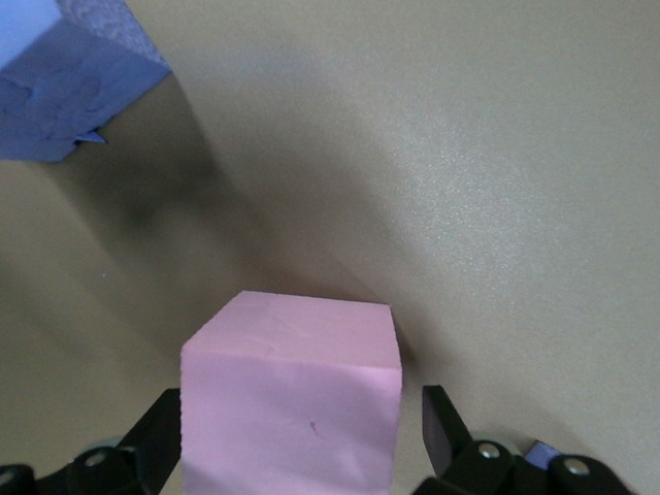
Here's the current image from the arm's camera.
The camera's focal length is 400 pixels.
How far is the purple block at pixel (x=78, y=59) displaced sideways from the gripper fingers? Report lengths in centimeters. 6.4 cm to the left, approximately.
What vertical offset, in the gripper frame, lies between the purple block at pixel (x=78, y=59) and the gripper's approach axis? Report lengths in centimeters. Should be 12.0 cm up.
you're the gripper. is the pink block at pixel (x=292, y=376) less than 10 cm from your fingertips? yes
